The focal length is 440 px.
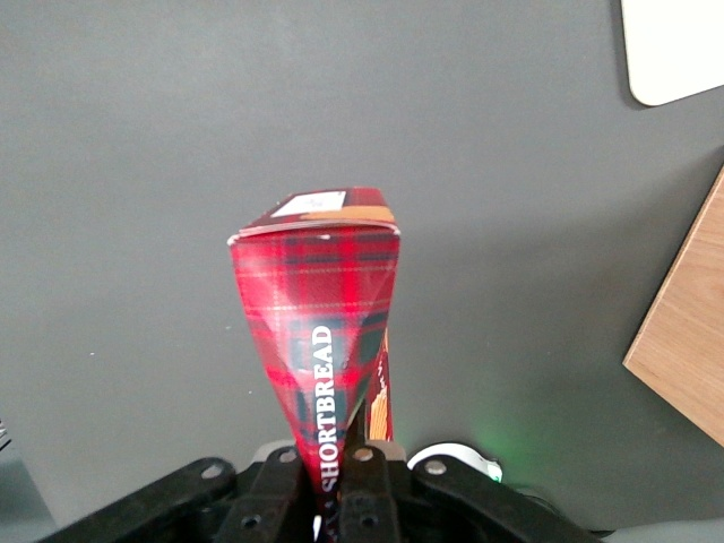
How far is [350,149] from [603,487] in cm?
72.2

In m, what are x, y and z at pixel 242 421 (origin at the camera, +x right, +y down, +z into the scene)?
(-0.196, 0.231, 0.701)

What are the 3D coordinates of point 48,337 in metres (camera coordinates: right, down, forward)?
(-0.468, 0.089, 0.643)

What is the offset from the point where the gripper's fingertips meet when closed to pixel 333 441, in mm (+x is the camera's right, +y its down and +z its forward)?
(4, -11, -53)

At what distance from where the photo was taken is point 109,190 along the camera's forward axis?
0.577 meters

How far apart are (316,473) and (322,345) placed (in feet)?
0.112

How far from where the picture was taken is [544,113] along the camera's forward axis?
56.4 cm

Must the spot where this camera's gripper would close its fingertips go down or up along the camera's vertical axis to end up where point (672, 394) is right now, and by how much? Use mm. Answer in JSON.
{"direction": "down", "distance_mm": 107}

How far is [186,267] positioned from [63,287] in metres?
0.179

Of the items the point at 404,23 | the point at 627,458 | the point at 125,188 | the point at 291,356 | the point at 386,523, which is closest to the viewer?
the point at 386,523

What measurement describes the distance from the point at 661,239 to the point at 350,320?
2.214ft

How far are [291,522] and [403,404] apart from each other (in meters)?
0.632

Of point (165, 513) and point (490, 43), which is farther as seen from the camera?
point (490, 43)

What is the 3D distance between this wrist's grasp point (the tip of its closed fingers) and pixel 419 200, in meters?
0.466

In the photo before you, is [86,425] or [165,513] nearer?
[165,513]

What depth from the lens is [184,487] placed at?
10.2 centimetres

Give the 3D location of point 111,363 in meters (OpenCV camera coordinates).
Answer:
(-0.384, 0.131, 0.660)

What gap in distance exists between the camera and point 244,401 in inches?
27.08

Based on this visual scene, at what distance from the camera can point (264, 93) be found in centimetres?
54.5

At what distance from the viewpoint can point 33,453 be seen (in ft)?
2.321

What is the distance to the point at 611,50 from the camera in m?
0.542

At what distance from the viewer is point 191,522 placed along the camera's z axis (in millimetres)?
105

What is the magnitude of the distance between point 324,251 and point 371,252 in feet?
0.038

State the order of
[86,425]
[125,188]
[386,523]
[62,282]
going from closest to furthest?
[386,523] < [125,188] < [62,282] < [86,425]

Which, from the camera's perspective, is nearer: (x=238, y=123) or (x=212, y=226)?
(x=238, y=123)

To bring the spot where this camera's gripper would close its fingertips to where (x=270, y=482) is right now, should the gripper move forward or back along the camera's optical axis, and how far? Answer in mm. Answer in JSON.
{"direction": "back", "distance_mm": 61}

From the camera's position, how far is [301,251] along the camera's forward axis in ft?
0.340
